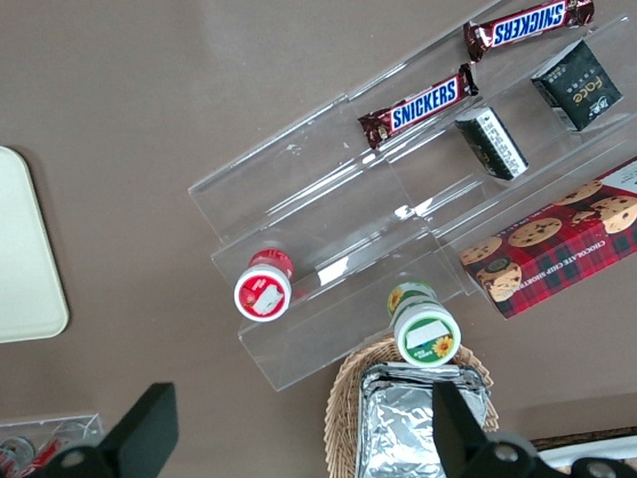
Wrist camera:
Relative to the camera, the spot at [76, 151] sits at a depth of 0.57 m.
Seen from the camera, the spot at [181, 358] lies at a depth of 0.64 m.
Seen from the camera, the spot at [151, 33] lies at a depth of 0.54 m.
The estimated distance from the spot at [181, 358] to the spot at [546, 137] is 0.56 m.
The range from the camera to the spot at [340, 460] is 0.63 m.
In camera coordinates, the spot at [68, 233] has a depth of 0.60 m.
